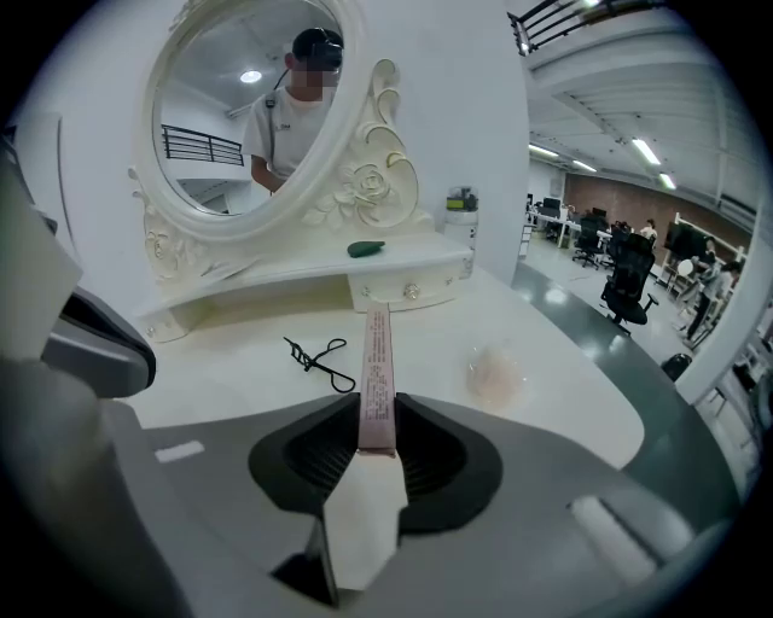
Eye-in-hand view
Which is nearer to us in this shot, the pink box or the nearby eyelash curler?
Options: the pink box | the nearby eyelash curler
the pink box
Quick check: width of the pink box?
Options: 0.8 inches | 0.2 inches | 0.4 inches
0.8 inches
